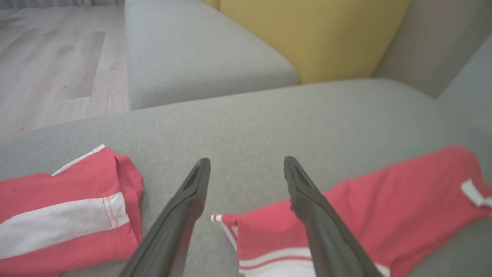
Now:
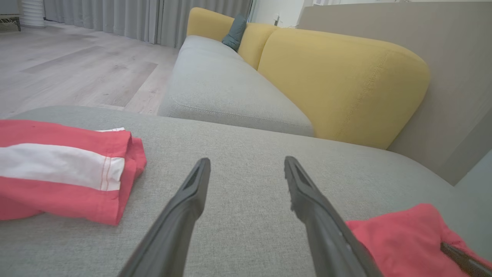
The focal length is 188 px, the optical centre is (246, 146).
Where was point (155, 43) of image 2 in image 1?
[92, 4]
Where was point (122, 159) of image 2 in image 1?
[119, 193]
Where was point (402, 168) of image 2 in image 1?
[389, 98]
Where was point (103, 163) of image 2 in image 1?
[103, 206]
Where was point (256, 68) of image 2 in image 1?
[219, 8]
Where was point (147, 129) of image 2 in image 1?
[128, 135]
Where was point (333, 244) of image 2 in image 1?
on the gripper
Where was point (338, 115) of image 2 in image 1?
[320, 52]
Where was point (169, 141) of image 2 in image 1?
[156, 144]
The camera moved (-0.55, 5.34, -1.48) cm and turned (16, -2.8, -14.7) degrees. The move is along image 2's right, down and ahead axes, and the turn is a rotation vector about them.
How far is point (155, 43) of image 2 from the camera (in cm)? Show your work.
In image 1: (92, 4)
Lens distortion: too large to triangulate
Depth ≈ 312.0 cm
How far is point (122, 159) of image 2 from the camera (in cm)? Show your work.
In image 1: (119, 193)
Lens distortion: small
Corrected for the turn = (119, 193) rotated by (-16, 2.8, 14.7) degrees = (107, 215)
Shift in y = 215 − 159 = 56 px
Pixels from centre = 215 − 146 = 69 px
Depth = (focal length × move down − pixels from centre × move ahead) / shift = (188 × 5.34 − 69 × (-1.48)) / 56 = (1003.92 − (-102.12)) / 56 = 1106.04 / 56 = 19.8 cm
